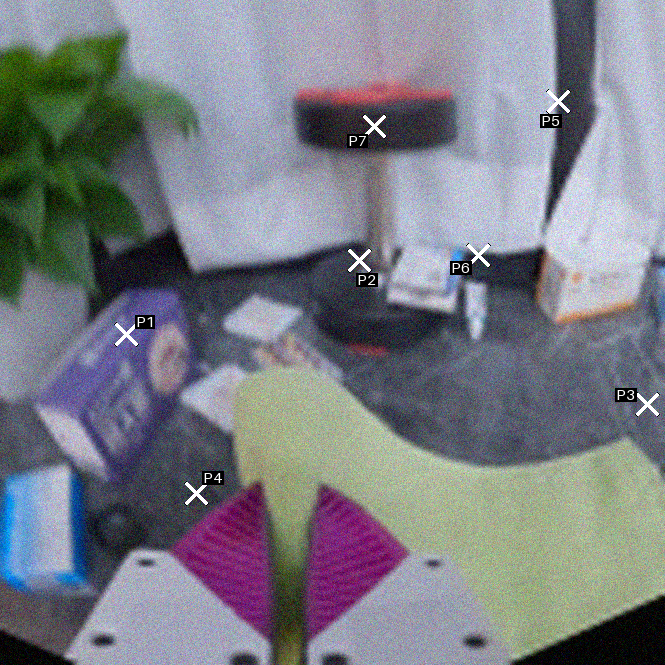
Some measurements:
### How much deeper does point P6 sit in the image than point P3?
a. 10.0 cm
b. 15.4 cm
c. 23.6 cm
b

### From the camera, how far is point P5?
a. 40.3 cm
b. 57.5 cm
a

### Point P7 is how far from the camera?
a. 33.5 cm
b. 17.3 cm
a

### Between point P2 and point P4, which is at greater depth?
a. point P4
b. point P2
b

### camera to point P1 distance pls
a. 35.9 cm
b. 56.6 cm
a

